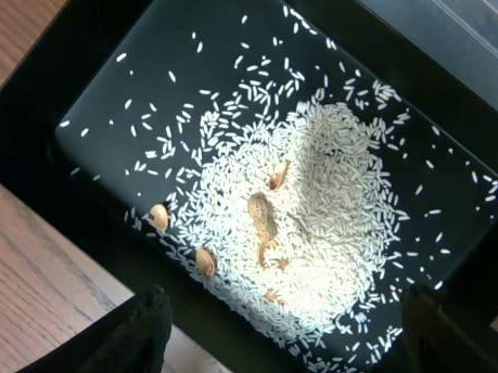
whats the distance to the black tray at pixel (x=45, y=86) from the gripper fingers 18.5 cm
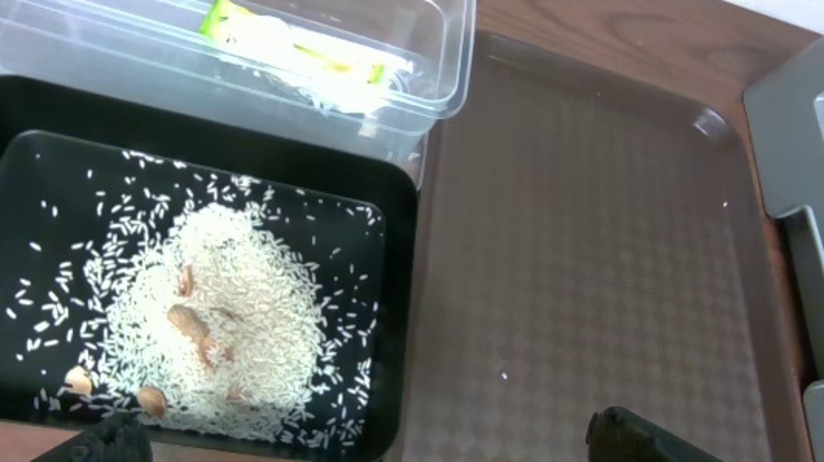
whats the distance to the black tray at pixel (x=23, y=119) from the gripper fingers 32.7 cm
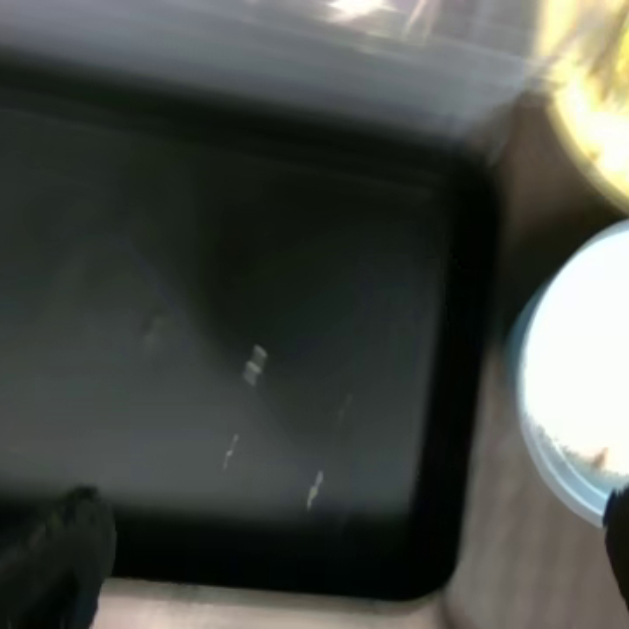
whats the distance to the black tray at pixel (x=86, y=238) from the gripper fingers 19.2 cm
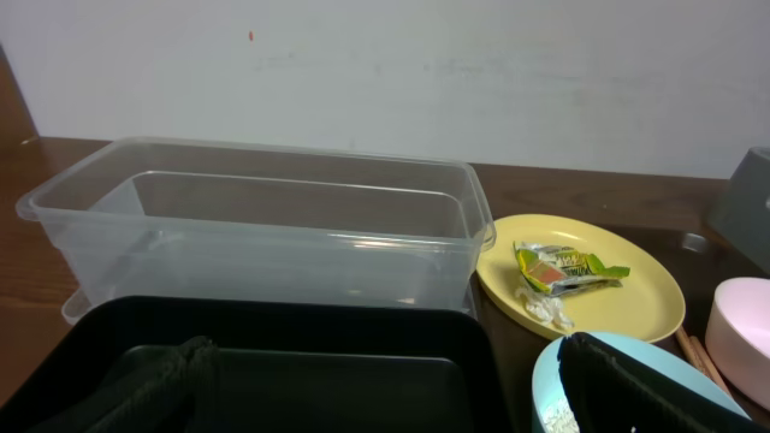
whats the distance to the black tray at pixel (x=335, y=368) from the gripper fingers 19.9 cm
